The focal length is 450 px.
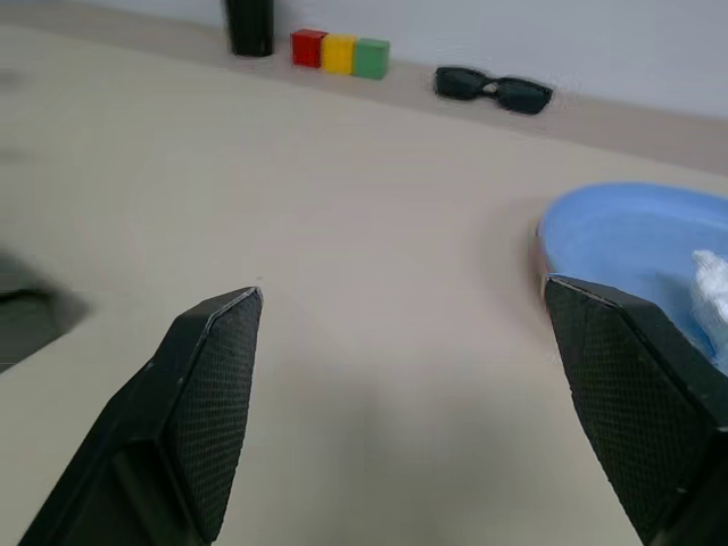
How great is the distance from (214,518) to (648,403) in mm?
69

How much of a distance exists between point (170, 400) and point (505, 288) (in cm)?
22.3

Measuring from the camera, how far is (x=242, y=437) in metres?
0.085

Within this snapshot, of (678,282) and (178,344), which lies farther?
(678,282)

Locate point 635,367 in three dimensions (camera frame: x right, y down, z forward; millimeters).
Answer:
(42, 15, 69)

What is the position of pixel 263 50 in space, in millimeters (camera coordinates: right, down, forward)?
(-137, -311, 622)

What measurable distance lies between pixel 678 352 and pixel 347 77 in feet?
1.949

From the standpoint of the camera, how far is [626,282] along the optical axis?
10.00 inches

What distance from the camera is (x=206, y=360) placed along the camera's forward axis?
0.228 feet

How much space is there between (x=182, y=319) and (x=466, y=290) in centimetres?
19.8

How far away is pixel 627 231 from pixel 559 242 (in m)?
0.064

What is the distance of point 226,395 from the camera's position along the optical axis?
0.252ft

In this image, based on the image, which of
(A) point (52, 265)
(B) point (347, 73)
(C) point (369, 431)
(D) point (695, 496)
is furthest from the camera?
(B) point (347, 73)

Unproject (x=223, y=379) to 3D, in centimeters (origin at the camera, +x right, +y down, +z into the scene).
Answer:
(-2.3, 1.8, 7.6)

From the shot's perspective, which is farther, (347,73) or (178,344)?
(347,73)

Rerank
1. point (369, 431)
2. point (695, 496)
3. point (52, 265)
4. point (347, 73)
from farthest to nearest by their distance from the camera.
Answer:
1. point (347, 73)
2. point (52, 265)
3. point (369, 431)
4. point (695, 496)

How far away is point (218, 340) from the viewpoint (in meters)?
0.076

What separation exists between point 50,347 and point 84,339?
0.014 meters

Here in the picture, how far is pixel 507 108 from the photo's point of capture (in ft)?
1.762

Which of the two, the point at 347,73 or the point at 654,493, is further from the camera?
the point at 347,73

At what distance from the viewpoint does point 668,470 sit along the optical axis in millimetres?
63

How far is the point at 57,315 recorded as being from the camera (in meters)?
0.219

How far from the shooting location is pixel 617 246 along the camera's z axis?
0.281m
